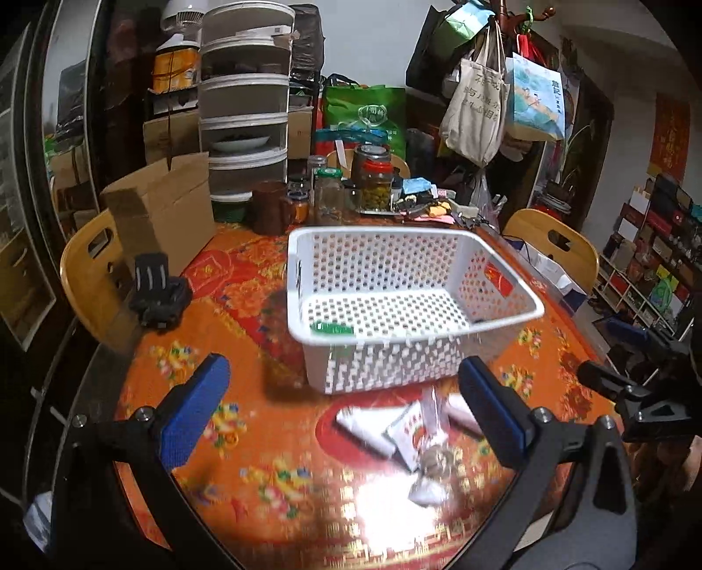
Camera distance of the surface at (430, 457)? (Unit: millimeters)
Around 219 mm.
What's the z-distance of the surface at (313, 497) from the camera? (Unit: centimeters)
It's roughly 20.4 cm from the lens.
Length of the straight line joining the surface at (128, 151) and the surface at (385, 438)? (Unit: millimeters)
Straight line: 1230 mm.
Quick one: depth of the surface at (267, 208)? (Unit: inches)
Roughly 22.7 in from the viewpoint.
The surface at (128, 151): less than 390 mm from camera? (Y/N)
N
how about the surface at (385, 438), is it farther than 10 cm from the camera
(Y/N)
Y
